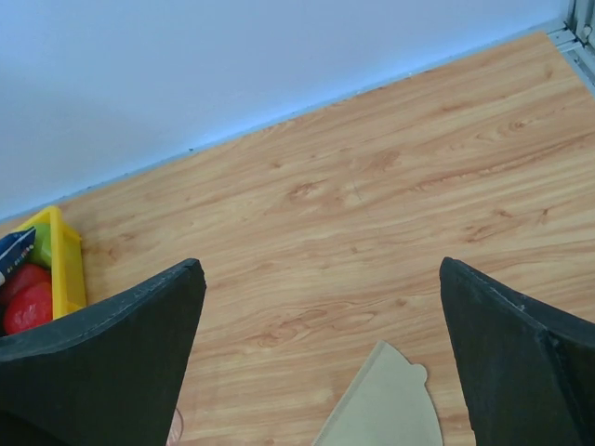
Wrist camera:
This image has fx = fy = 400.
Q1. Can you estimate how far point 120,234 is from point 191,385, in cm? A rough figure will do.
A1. Around 30 centimeters

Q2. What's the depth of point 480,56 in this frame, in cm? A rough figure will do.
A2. Around 53 centimeters

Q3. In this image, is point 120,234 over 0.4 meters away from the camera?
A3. Yep

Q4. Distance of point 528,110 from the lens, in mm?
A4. Around 455 millimeters

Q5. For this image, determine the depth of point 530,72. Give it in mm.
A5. Around 482 millimeters

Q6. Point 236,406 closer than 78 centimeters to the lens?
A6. Yep

